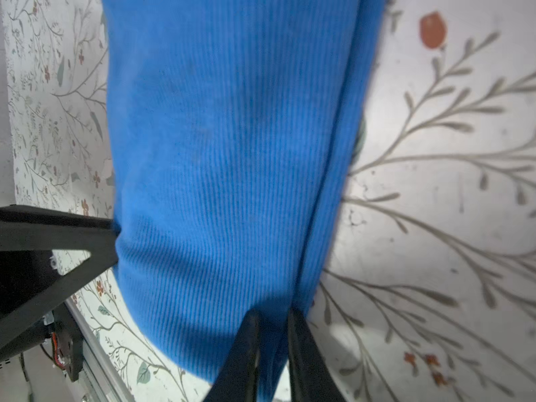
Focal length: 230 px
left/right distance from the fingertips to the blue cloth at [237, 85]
1.1 centimetres to the left
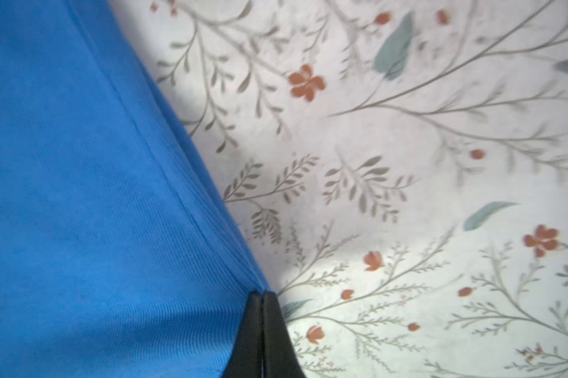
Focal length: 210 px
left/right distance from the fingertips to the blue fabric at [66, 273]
10.3 centimetres to the left
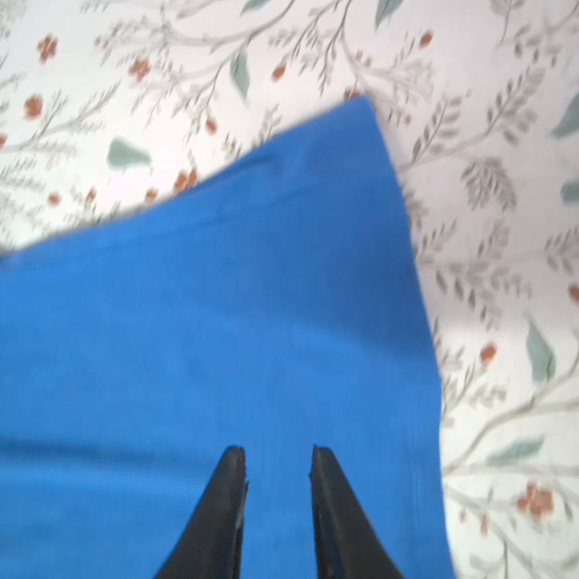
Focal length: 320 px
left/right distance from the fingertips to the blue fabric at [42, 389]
14.7 centimetres to the left
